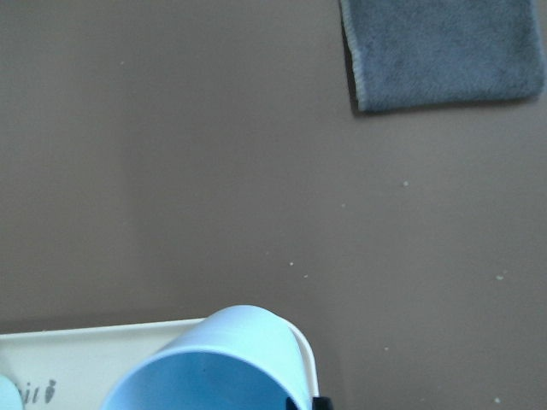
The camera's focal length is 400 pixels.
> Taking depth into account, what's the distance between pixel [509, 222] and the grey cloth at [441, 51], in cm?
12.3 centimetres
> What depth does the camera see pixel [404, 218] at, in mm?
268 millimetres
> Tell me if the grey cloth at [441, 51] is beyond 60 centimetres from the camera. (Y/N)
N
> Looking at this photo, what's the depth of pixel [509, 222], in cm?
25.9 centimetres
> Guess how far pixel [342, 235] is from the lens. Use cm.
27.2 centimetres
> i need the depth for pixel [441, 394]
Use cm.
25.4 centimetres
